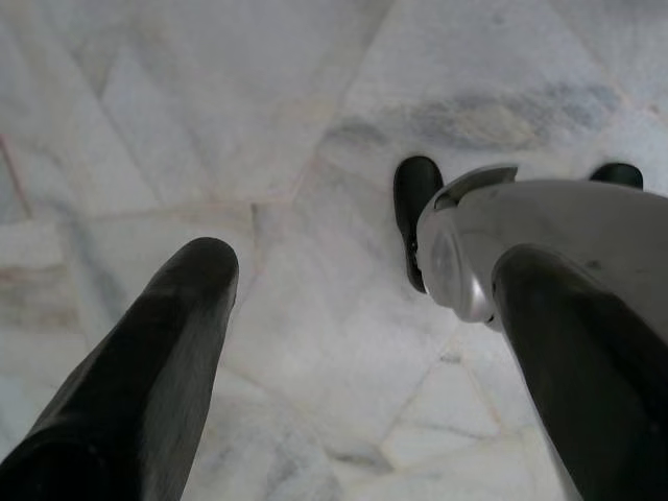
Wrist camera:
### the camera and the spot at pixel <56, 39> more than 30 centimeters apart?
yes

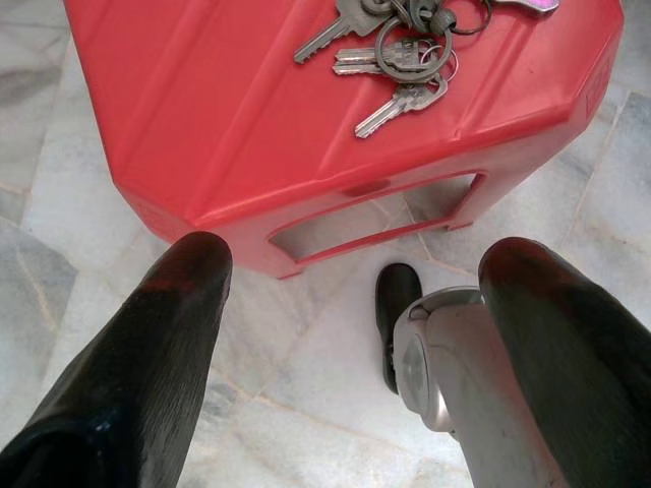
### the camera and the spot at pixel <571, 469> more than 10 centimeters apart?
no

